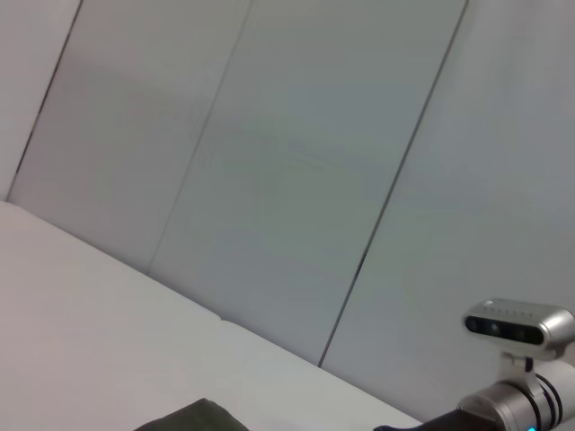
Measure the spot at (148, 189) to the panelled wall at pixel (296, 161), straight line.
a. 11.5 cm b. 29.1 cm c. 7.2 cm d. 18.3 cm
b
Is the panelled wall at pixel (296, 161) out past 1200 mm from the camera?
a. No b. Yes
a
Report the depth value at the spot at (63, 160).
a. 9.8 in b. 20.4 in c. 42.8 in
c
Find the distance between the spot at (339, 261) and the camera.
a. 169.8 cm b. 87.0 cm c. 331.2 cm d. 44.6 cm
b
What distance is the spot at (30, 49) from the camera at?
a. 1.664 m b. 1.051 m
b
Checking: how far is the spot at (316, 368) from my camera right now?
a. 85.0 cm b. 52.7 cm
a
